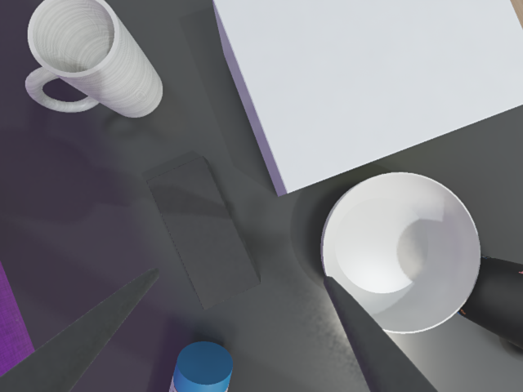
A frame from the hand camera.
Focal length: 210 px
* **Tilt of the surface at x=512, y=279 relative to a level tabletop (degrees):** 90
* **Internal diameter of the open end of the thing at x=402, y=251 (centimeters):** 15.4
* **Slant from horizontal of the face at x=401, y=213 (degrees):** 0
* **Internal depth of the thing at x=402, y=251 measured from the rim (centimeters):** 3.4
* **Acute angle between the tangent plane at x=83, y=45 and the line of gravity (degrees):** 1
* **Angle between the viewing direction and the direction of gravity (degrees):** 3
